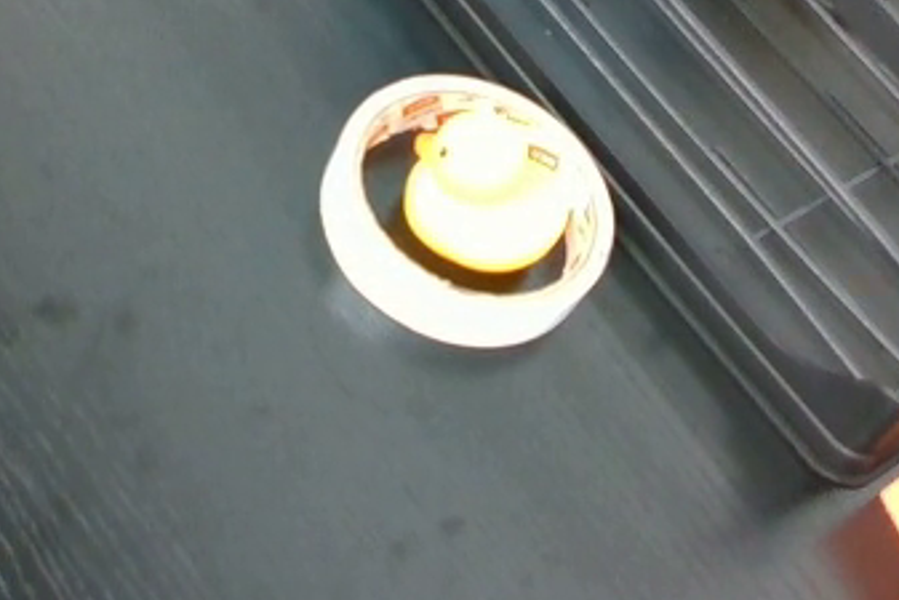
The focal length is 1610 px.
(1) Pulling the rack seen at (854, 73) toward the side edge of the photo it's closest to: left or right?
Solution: Right
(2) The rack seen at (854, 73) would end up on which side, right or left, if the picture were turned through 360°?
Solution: Right
